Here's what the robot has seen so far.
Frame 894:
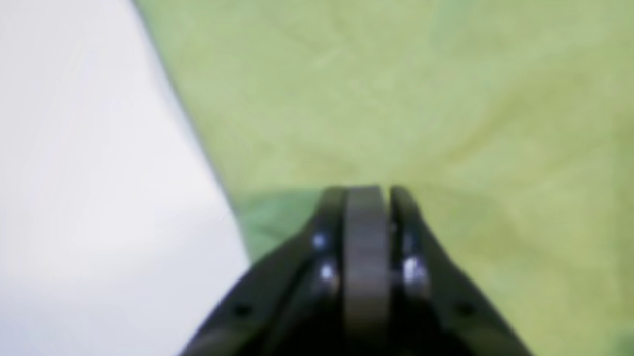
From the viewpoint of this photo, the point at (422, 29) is 13.2 centimetres away.
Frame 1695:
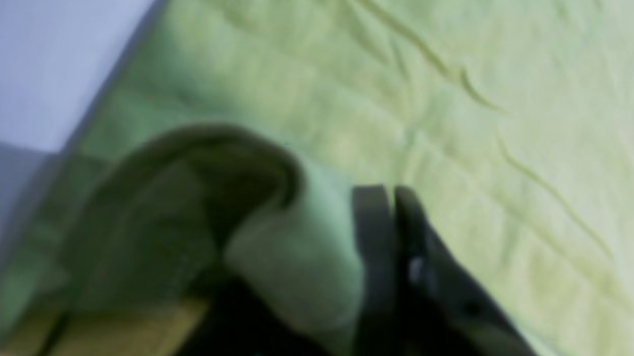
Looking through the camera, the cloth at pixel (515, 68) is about 21.8 centimetres away.
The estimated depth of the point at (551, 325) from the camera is 23.5 centimetres.
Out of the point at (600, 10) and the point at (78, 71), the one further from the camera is the point at (600, 10).
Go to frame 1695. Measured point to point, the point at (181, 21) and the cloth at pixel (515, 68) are 12.8 centimetres apart.
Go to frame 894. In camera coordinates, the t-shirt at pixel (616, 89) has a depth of 12.5 centimetres.
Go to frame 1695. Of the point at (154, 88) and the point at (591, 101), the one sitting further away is the point at (591, 101).
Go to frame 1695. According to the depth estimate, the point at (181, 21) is 15.7 centimetres from the camera.
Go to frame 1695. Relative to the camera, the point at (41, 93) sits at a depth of 14.2 centimetres.
